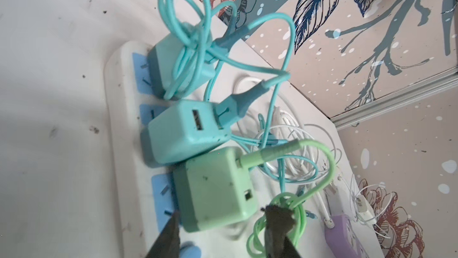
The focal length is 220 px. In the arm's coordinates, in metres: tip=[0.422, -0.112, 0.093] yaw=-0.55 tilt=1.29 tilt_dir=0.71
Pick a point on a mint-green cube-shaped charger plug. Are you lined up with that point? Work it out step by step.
Mint-green cube-shaped charger plug: at (214, 189)
Where the gripper would land if it went straight down: (134, 247)
Offset right in the image ~ 0.017 m
Offset up in the image ~ 0.024 m
Image right, in the arm's axes = (cos(yaw), sin(yaw)) = (cos(-0.55), sin(-0.55)) = (0.853, -0.523)
Image up, in the arm's axes = (-sin(yaw), cos(yaw)) = (0.523, 0.853)
Move = offset right * image right + offset up * image up = 0.017 * (0.853, -0.523) + 0.024 * (0.523, 0.853) = (0.027, 0.012) m
Goal = tip + move = (0.422, -0.112) + (0.027, 0.012) = (0.449, -0.100) m
Length of the move = sqrt(0.027**2 + 0.012**2) = 0.030 m
Lined up (within 0.02 m)? 0.030 >= 0.02, so no
